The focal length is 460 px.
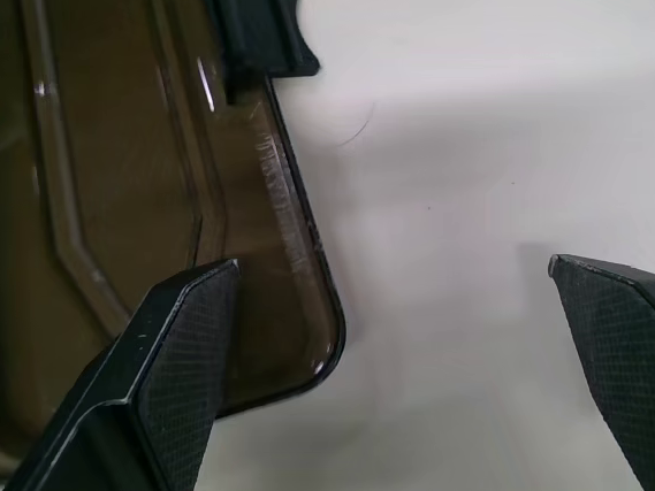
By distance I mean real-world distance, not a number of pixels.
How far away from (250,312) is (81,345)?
0.036m

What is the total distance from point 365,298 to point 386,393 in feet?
0.070

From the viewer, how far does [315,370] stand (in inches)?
3.82

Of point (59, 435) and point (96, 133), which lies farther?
point (96, 133)

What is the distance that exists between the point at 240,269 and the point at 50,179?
0.161ft

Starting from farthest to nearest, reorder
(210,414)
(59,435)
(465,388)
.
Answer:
1. (465,388)
2. (210,414)
3. (59,435)

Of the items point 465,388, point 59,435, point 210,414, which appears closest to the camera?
point 59,435

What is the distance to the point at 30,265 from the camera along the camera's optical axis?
9.8cm

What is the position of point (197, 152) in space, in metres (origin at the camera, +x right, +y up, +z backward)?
(-0.031, 0.022, -0.108)

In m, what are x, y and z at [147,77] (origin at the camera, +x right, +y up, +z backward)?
(-0.045, 0.042, -0.114)

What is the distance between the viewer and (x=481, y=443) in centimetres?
9.7

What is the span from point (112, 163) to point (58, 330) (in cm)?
3.9

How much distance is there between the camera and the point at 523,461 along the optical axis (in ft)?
0.310

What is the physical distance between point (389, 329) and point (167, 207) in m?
0.058

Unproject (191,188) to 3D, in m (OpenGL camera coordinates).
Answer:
(-0.032, 0.013, -0.106)

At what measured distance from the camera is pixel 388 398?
0.324 feet

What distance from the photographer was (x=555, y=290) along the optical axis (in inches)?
4.37

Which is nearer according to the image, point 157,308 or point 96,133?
point 157,308

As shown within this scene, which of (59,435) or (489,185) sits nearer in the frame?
(59,435)

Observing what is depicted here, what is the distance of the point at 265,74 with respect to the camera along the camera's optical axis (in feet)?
0.367

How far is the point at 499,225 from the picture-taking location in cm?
11.6

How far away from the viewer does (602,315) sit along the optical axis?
3.18 inches

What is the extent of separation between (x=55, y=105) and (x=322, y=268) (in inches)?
2.98
